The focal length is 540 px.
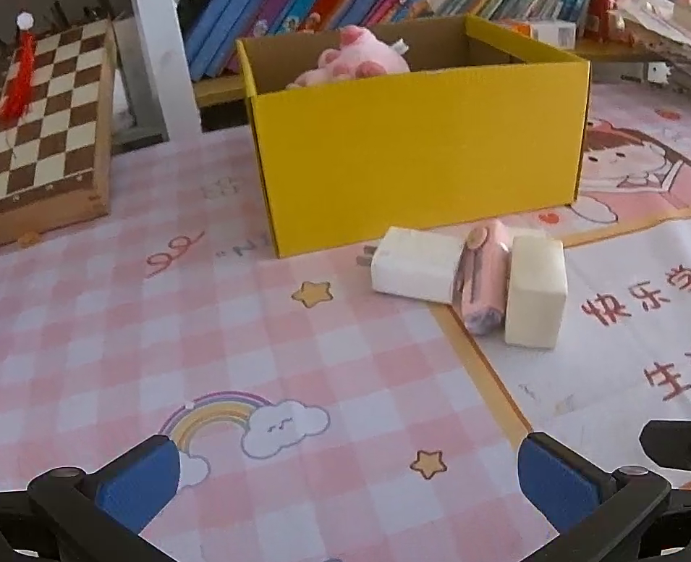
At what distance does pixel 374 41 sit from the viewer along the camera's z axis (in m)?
0.419

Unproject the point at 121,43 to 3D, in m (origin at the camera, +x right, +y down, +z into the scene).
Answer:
(-0.276, -0.295, 0.580)

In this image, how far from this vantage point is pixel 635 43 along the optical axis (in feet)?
2.351

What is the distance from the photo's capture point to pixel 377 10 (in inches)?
25.28

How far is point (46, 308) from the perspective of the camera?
0.355 m

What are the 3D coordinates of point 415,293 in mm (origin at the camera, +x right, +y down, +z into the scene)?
(42, 7, 318)

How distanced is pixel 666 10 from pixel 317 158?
668 millimetres

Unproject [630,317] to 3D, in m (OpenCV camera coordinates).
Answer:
(0.173, 0.021, 0.295)

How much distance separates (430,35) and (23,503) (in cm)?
53.1

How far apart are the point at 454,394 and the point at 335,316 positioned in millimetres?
90

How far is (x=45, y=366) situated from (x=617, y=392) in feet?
1.109

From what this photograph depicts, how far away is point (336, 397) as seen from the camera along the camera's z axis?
0.883ft

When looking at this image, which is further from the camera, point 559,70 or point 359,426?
point 559,70

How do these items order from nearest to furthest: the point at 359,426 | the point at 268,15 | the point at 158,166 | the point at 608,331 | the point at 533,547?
the point at 533,547
the point at 359,426
the point at 608,331
the point at 158,166
the point at 268,15

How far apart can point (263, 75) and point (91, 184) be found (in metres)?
0.192

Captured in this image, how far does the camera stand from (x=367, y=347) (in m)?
0.297

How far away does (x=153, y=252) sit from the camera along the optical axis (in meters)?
0.398

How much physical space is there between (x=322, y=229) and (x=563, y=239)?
17.1 cm

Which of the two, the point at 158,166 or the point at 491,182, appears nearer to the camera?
the point at 491,182

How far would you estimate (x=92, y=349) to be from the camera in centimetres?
31.5

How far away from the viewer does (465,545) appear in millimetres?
198

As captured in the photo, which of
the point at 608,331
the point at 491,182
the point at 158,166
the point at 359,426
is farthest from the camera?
the point at 158,166
